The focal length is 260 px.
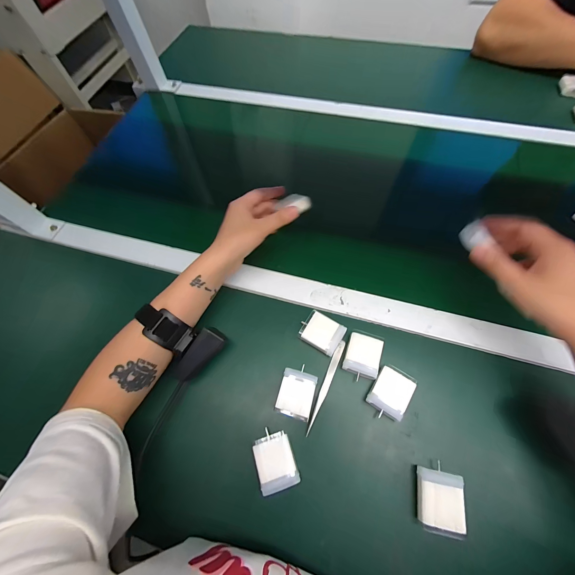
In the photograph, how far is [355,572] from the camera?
0.25 m

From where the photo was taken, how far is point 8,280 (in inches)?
22.45

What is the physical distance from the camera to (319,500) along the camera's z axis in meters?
0.28

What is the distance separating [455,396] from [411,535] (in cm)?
15.1

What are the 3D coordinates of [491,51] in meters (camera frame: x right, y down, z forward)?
(0.483, -0.560, 0.623)

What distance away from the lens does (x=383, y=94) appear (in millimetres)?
810

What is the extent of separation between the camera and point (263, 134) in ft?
6.06

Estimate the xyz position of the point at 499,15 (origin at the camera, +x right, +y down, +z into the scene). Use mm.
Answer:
(473, -607, 586)

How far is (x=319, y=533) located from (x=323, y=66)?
3.504ft

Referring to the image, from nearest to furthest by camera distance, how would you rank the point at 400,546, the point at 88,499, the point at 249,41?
1. the point at 88,499
2. the point at 400,546
3. the point at 249,41

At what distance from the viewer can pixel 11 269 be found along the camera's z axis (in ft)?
1.83

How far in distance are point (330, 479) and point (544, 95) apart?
0.88 m

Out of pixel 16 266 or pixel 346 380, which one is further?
pixel 16 266

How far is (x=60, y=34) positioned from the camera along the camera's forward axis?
1.15 meters

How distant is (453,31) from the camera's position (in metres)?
1.21

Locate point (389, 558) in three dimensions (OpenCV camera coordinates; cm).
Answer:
(10.0, 26.5, 25.7)

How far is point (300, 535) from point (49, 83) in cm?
191.6

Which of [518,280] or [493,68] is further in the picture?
[493,68]

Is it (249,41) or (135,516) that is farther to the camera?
(249,41)

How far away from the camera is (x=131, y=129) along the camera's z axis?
2.114 feet

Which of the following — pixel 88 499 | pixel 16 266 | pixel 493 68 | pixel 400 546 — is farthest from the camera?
pixel 493 68

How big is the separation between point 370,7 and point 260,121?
80.9 centimetres

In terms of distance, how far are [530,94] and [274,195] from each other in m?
0.69
